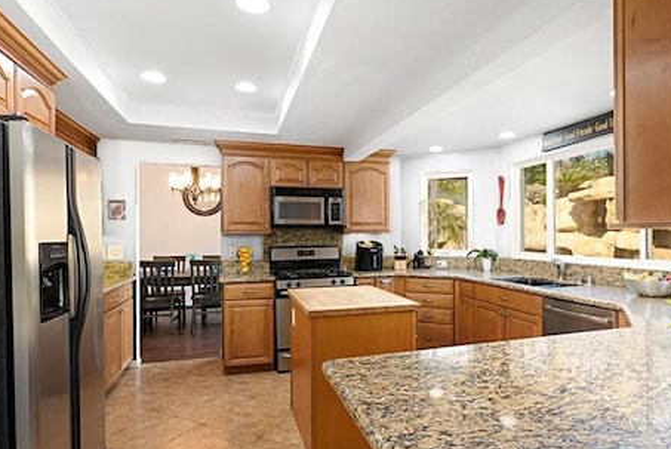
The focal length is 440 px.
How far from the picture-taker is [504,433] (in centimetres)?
81

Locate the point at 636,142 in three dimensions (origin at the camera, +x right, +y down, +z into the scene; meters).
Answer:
(0.81, -0.22, 1.09)

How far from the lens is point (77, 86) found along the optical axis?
3007mm

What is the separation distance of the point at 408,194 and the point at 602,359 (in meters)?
4.15

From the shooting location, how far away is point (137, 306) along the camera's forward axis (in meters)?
4.70

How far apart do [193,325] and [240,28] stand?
15.5 ft

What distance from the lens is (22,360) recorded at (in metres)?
1.77

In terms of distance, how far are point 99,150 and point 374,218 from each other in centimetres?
291

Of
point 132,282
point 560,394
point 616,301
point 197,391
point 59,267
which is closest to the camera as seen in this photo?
point 560,394

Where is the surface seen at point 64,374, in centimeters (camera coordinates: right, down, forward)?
(-119, 67, 209)

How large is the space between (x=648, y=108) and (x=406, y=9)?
1.14 meters

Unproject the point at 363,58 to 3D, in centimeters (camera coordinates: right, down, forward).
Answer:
(17, -92, 241)

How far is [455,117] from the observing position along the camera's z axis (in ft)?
11.7

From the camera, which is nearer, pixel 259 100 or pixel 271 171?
pixel 259 100

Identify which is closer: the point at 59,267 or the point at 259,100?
the point at 59,267

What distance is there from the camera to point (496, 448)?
2.47 ft

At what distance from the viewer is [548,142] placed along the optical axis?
155 inches

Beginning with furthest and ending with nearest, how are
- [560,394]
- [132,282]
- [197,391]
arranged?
[132,282] → [197,391] → [560,394]

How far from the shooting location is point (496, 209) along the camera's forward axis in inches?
188

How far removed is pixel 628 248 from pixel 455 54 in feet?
7.56

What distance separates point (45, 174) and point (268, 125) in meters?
2.61

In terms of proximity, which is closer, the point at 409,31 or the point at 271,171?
the point at 409,31

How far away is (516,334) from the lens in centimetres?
345
